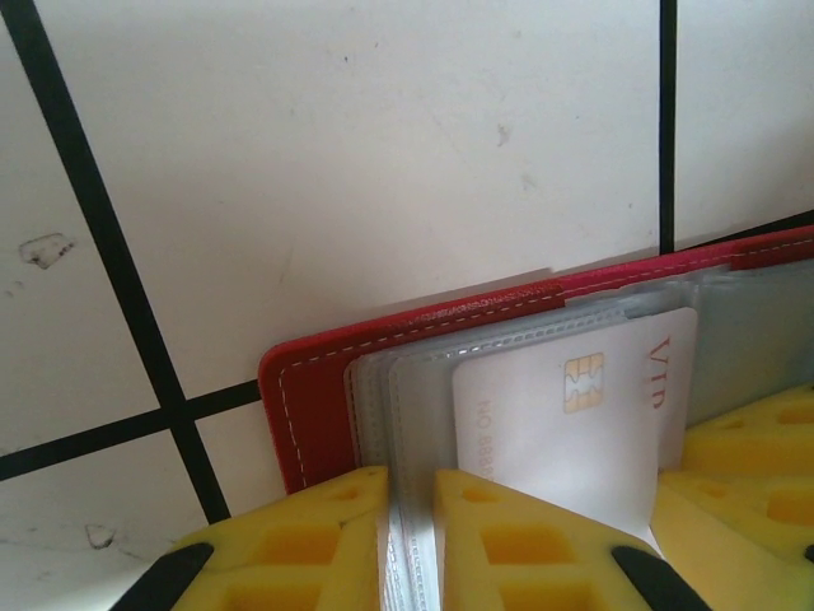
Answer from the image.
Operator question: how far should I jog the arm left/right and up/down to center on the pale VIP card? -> right: 3.1 centimeters, then up: 1.0 centimeters
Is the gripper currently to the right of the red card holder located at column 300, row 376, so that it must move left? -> yes
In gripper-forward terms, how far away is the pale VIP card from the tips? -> 0.9 centimeters
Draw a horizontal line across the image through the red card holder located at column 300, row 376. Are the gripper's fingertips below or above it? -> below
